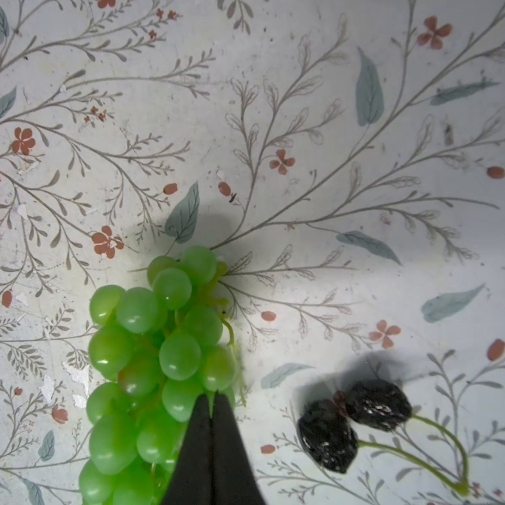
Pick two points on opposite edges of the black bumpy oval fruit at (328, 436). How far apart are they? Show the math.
Physical size ≈ 2.5 cm
Opposite edges: (309, 454), (347, 421)
Size in the image = √((347 − 309)² + (454 − 421)²) = 50 px
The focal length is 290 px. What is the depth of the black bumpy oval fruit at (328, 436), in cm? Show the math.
Depth = focal length × physical size ÷ size in the image = 290 × 2.5 ÷ 50 = 14.5 cm
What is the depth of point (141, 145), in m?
0.161
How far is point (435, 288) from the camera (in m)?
0.148
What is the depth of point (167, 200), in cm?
16.3
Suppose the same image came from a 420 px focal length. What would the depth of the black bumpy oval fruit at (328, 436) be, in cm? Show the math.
Depth = focal length × physical size ÷ size in the image = 420 × 2.5 ÷ 50 = 21.0 cm
